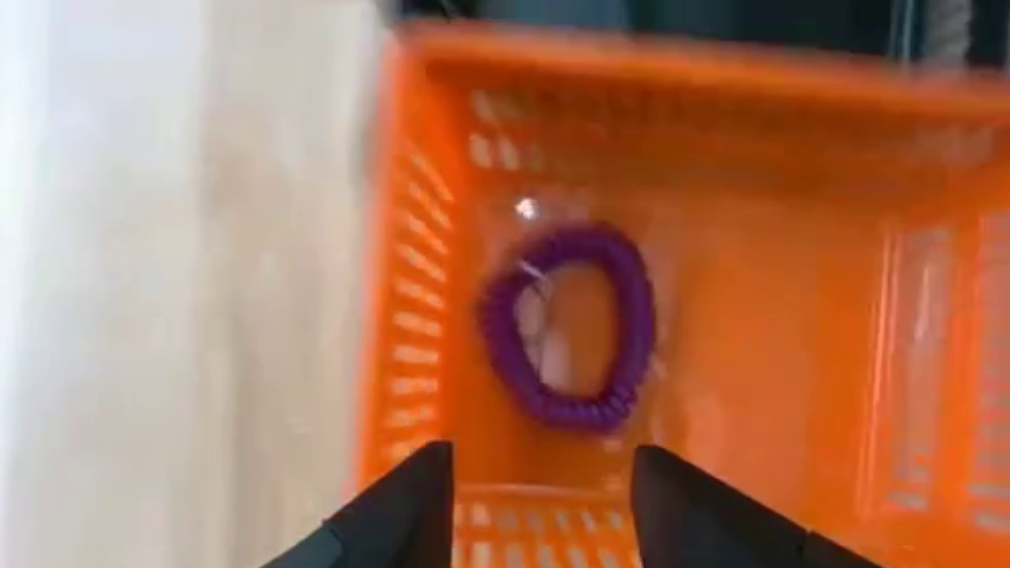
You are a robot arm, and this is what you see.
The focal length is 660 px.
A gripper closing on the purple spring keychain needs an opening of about 4.8 cm.
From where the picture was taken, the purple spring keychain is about 18.4 cm away.
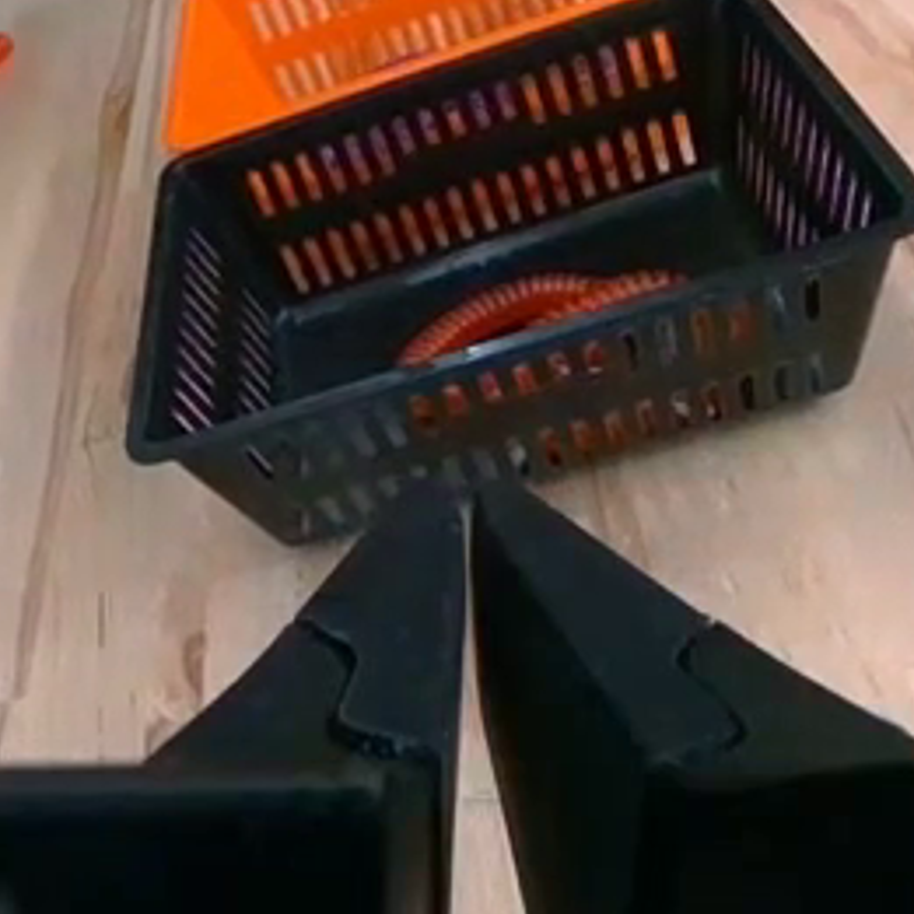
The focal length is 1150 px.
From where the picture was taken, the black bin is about 29.7 cm away.
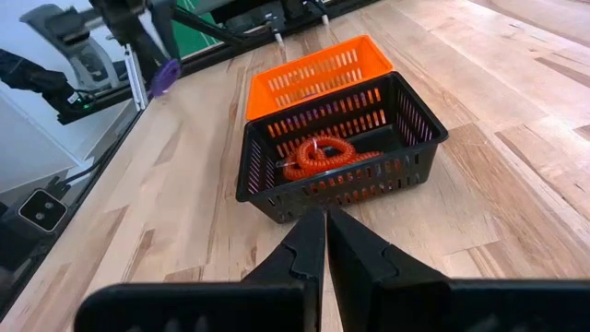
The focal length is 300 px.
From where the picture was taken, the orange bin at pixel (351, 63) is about 37.5 cm away.
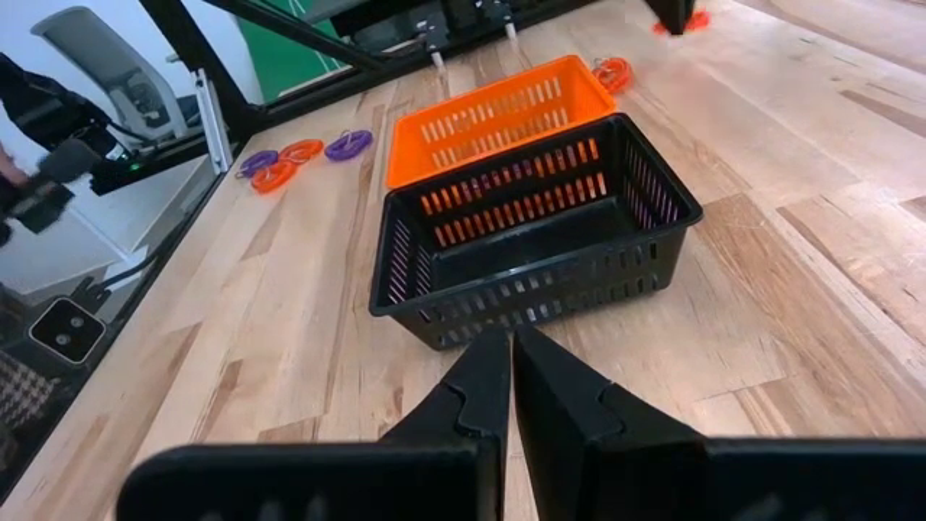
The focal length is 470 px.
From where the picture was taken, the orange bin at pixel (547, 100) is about 37.7 cm away.
